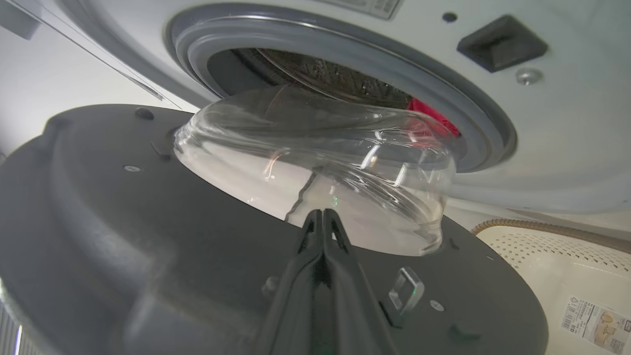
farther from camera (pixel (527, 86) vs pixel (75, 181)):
pixel (75, 181)
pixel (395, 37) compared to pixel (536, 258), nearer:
pixel (395, 37)
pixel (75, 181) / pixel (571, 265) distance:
0.594 m
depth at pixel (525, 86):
0.104 m
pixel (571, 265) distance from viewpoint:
0.357 m
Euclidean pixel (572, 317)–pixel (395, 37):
0.552 m
